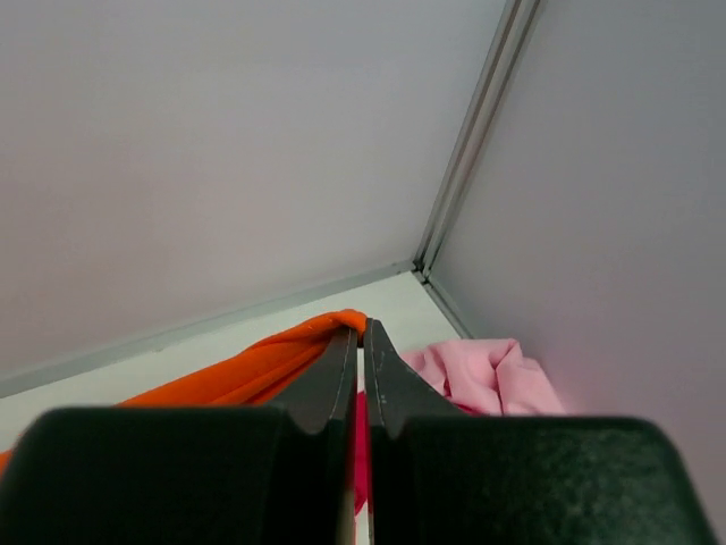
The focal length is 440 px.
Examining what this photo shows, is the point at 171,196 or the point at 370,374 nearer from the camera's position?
the point at 370,374

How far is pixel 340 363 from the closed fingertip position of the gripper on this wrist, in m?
0.05

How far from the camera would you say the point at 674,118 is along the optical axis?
1.339 feet

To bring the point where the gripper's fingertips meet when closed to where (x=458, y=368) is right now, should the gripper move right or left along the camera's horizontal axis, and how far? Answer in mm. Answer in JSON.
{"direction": "right", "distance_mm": 114}

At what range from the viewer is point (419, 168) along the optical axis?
2.054 ft

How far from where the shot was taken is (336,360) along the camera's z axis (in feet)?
0.35

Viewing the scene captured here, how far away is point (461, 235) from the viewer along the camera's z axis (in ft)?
2.32

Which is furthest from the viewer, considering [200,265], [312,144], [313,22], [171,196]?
[200,265]

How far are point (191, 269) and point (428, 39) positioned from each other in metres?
0.38

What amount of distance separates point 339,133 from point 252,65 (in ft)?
0.44

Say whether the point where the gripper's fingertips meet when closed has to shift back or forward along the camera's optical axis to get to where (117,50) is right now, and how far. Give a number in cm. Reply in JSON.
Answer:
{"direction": "forward", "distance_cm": 19.4}

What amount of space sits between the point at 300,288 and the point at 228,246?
162mm

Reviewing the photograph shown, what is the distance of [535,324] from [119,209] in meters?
0.54

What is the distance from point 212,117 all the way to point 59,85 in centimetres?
12.2

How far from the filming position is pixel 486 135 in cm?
60.8

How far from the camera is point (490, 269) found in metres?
0.67

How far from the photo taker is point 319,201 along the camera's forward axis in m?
0.57

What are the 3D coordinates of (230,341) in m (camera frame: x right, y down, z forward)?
(-0.182, 0.086, 0.601)

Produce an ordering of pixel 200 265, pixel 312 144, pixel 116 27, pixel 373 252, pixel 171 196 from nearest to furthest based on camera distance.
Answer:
pixel 116 27 → pixel 171 196 → pixel 312 144 → pixel 200 265 → pixel 373 252

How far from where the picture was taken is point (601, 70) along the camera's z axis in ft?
1.49

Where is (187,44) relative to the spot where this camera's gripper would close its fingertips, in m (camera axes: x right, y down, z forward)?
(-0.146, -0.212, 0.217)

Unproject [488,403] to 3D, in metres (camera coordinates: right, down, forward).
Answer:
(0.143, 0.145, 0.510)

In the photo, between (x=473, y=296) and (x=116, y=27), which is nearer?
(x=116, y=27)

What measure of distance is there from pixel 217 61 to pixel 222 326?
0.35 meters

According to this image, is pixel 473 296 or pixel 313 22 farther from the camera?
pixel 473 296

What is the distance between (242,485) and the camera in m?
0.03

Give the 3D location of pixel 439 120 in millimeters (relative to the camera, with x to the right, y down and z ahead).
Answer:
(99, -206, 580)
